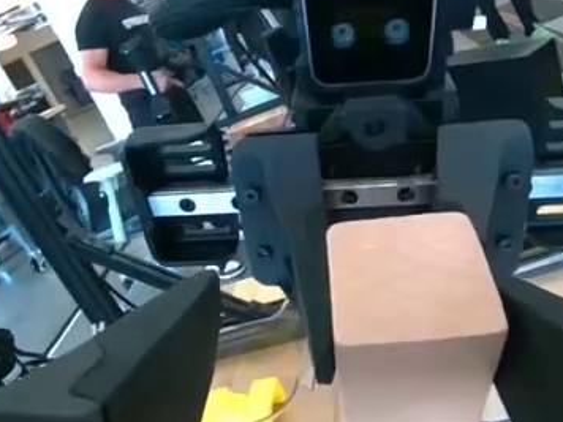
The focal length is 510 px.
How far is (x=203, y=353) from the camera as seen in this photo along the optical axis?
0.094 m

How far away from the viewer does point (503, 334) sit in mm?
86

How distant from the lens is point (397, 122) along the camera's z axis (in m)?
0.173

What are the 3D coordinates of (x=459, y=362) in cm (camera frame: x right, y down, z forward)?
(3.2, 2.7, 9.1)

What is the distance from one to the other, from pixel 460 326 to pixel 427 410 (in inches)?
1.04

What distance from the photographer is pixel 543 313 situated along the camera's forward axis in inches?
3.21

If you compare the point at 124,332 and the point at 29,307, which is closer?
the point at 124,332

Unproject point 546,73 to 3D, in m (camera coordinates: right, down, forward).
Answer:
(1.147, -0.596, 2.124)

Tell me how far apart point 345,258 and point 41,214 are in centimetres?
60.0

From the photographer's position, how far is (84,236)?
2.111 ft

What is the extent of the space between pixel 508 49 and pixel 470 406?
8.263 feet

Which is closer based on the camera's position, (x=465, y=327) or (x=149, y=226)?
(x=465, y=327)

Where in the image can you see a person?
(119, 35)

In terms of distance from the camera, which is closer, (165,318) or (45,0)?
(165,318)

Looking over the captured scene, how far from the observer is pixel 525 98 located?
2146mm

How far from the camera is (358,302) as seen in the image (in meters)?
0.093

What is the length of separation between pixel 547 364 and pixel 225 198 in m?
0.138

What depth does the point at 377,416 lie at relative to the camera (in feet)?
0.344
